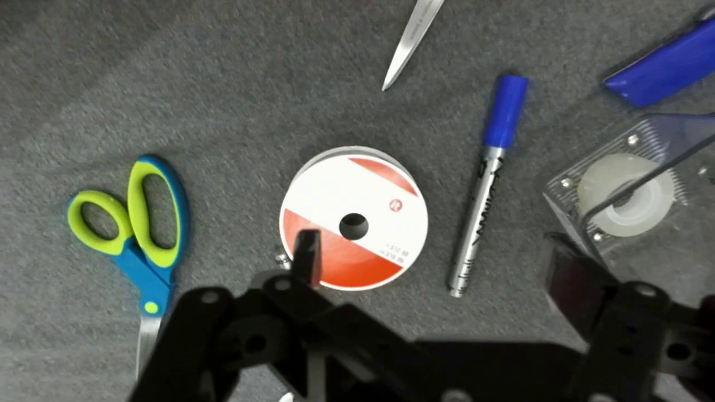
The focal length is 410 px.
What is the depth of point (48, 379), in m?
0.36
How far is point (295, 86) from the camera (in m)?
0.27
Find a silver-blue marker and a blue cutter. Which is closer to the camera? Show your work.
Silver-blue marker: pixel (481, 206), depth ≈ 29.2 cm
Blue cutter: pixel (664, 65), depth ≈ 26.4 cm
Compare the depths: 26.4 < 29.2
Closer: blue cutter
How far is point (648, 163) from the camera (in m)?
0.28
